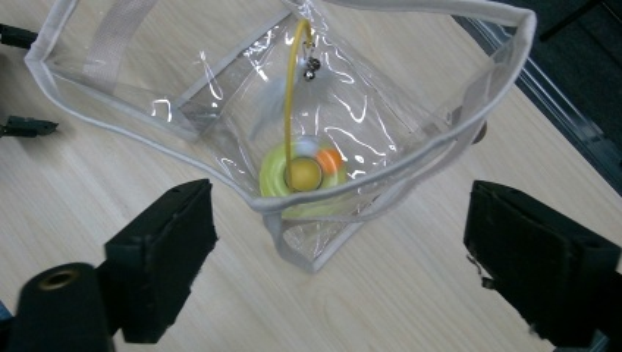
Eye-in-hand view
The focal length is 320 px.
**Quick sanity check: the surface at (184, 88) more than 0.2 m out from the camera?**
Yep.

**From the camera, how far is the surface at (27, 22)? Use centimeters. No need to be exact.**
37

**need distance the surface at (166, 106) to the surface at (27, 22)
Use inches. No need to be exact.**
8

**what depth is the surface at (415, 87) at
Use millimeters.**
384

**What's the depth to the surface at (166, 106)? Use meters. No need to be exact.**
0.36

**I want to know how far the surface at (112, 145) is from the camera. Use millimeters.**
359

